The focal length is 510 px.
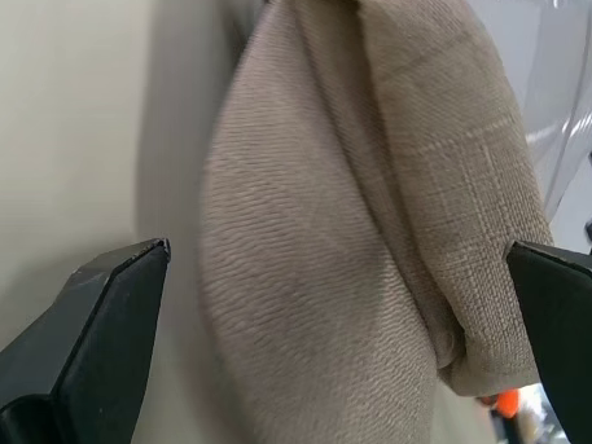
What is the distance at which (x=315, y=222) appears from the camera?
0.113 meters

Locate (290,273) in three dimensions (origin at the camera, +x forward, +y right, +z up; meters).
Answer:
(0.105, -0.001, -0.011)

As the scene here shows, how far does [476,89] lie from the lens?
0.370 ft

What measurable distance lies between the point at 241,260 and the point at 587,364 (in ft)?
0.200

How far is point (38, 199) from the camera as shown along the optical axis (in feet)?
0.298

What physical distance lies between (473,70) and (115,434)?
0.328 ft

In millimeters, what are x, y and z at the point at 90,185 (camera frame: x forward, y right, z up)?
(101, -41, 7)

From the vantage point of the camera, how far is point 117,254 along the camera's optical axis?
8.8 cm

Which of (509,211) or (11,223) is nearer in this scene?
(11,223)

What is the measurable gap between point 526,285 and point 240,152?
0.063m

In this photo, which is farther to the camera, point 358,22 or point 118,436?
point 358,22

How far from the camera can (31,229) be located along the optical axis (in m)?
0.088

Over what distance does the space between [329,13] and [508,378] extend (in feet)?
0.341

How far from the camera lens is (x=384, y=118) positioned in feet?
0.388

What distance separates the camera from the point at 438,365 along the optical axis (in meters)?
0.141

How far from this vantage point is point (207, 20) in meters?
0.143

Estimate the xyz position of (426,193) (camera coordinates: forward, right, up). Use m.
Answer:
(0.116, 0.030, 0.006)

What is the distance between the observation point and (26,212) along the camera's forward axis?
0.289 feet

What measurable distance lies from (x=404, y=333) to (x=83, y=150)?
0.084 meters

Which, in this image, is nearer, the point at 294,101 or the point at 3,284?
the point at 3,284
